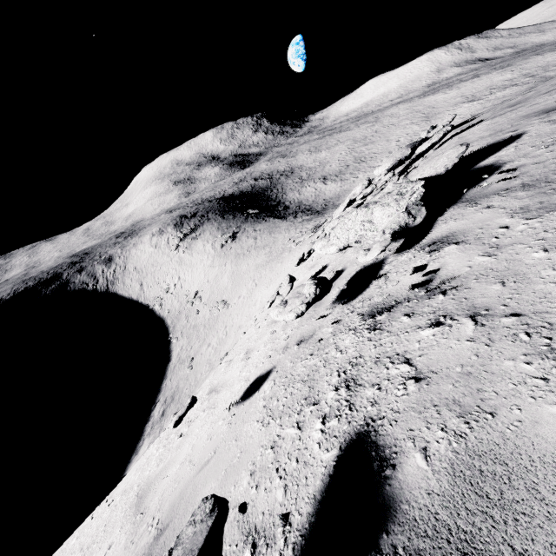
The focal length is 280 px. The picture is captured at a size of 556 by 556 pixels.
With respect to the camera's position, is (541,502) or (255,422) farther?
(255,422)

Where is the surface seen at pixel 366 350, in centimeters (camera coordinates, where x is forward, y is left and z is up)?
(257, -82, -67)

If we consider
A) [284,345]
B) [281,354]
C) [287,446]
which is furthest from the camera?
[284,345]

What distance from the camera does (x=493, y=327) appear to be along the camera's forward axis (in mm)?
1779

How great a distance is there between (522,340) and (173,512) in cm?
349

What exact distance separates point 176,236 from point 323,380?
219 ft

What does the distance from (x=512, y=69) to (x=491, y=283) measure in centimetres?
9487

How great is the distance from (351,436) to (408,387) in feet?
1.65

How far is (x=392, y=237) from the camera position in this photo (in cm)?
364

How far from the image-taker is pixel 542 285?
188 centimetres

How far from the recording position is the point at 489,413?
135cm

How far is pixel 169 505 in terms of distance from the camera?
10.2 ft

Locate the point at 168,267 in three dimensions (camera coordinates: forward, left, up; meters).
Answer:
(61.19, 24.00, 2.39)

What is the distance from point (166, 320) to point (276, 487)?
55.9m

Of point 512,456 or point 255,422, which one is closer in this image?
point 512,456

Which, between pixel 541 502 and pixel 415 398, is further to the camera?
pixel 415 398

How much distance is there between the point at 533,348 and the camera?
60.1 inches

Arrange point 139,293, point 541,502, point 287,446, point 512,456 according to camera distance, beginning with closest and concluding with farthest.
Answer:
point 541,502, point 512,456, point 287,446, point 139,293

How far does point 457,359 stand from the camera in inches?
67.2

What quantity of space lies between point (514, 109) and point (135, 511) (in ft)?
38.7

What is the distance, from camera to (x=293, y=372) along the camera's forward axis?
3.49 m

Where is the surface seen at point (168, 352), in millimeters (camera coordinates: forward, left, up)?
(44719, 17538, -11948)

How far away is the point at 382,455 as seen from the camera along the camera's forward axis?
1.55 metres
